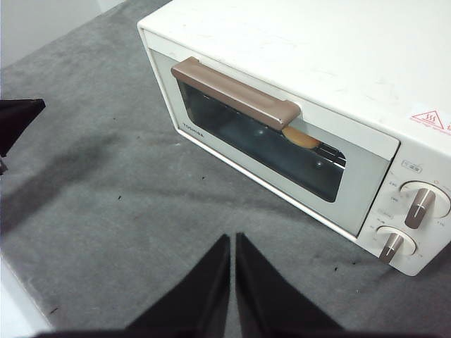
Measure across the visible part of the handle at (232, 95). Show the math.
Real size ≈ 2.5 cm
Opposite edges: (228, 105), (240, 81)
Size in pixels = √((240 − 228)² + (105 − 81)²) = 27 px
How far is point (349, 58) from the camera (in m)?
0.273
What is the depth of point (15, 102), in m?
0.366
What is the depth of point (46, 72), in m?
0.683
